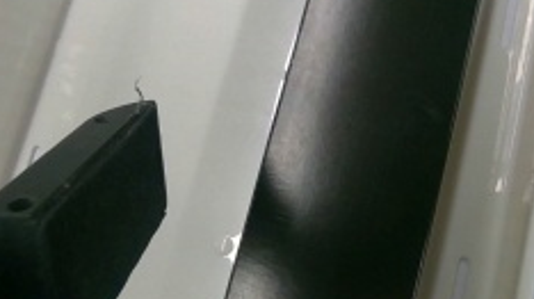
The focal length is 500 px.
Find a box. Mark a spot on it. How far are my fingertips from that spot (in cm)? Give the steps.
Where the fingertips would meet: at (366, 126), depth ≈ 11.4 cm
Box: at (377, 103), depth ≈ 13.8 cm
Ahead = object depth - fingertip depth = 13.8 - 11.4 = 2.4 cm
Right of the fingertips ≈ 0.5 cm
Down from the fingertips ≈ -0.5 cm
Distance = sqrt(ahead^2 + right^2 + down^2) = sqrt(2.4^2 + 0.5^2 + (-0.5)^2) = 2.5 cm
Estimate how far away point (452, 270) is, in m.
0.176
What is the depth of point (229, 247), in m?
0.187
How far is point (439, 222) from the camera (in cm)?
18.0
